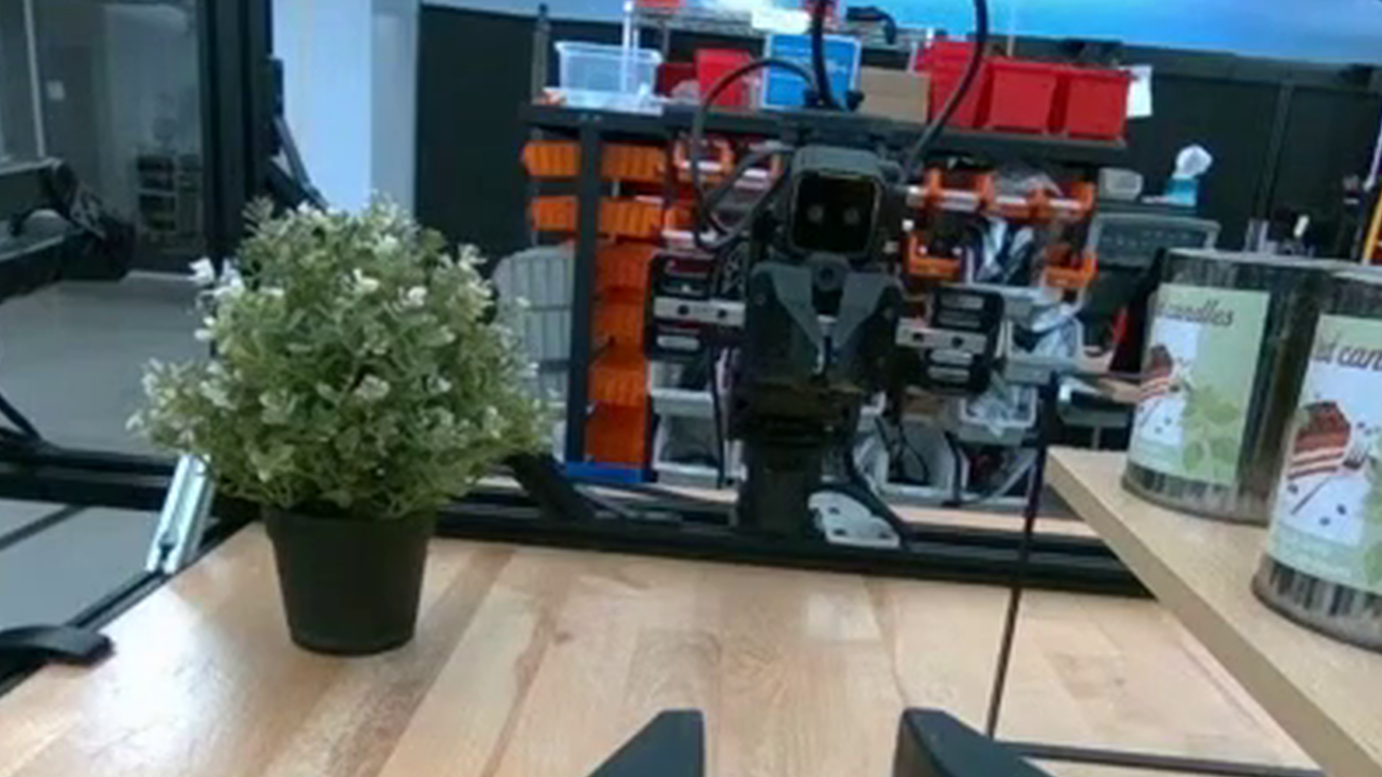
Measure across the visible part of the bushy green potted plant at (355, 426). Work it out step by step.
Actual span ≈ 13.0 cm
Endpoints: (205, 323), (455, 496)
Span in pixels = √((455 − 205)² + (496 − 323)²) = 304 px
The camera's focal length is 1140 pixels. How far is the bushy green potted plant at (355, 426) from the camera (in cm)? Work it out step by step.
Distance from the camera = focal length × actual span ÷ span in pixels = 1140 × 13.0 ÷ 304 = 48.8 cm
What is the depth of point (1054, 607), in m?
0.738
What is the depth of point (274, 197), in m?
0.706
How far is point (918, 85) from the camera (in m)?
2.288
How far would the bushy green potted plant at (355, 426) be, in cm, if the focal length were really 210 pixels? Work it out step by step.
Distance from the camera = focal length × actual span ÷ span in pixels = 210 × 13.0 ÷ 304 = 9.0 cm
